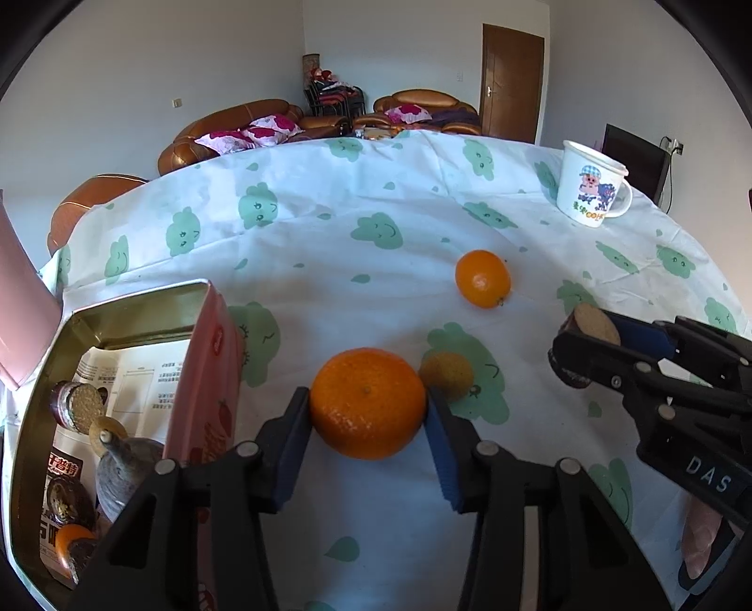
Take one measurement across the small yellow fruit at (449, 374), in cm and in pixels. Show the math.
Real size ~ 2.7 cm
Endpoints: (422, 359), (471, 387)
Size in the image = sqrt((471 - 422)**2 + (387 - 359)**2) = 56 px
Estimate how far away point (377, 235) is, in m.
0.245
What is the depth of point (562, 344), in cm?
10.8
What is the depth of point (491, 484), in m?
0.061
